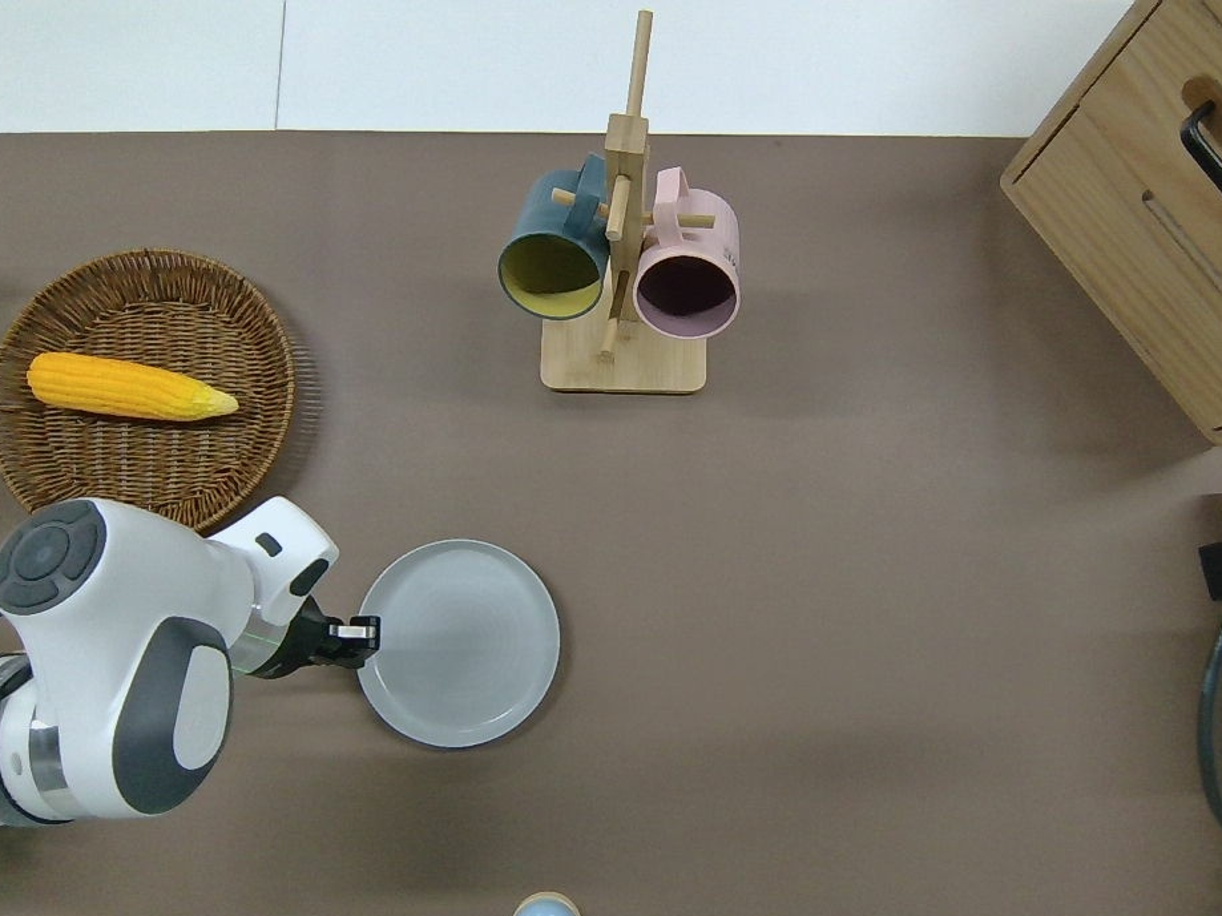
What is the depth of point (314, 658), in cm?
72.6
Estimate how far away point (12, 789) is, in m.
0.50
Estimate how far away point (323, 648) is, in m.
0.73
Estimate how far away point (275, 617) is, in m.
0.63
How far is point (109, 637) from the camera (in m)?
0.50
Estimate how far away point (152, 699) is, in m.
0.50
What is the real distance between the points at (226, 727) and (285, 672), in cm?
13.7
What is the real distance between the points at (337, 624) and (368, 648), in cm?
3.6
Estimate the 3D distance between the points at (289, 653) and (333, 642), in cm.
4.8
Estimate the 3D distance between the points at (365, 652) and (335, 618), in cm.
4.5
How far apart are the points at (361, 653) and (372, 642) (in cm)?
3.2
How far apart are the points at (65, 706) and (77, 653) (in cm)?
2.9
